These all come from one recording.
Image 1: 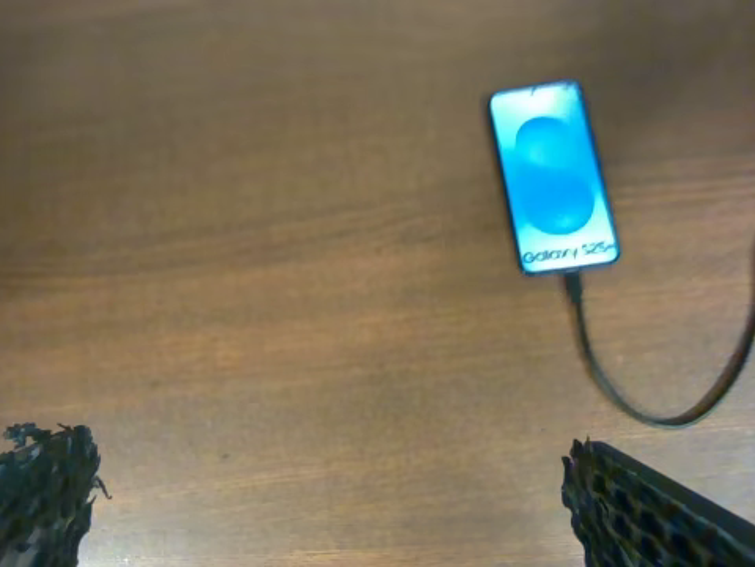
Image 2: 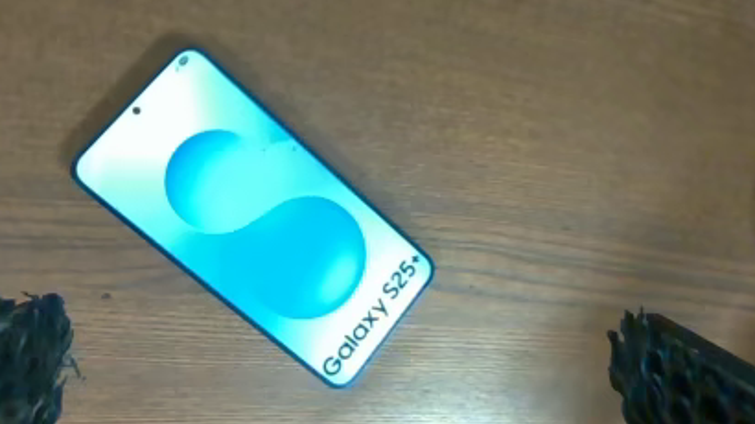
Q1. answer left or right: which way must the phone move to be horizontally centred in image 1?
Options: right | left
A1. left

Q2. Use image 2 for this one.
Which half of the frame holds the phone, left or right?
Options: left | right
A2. left

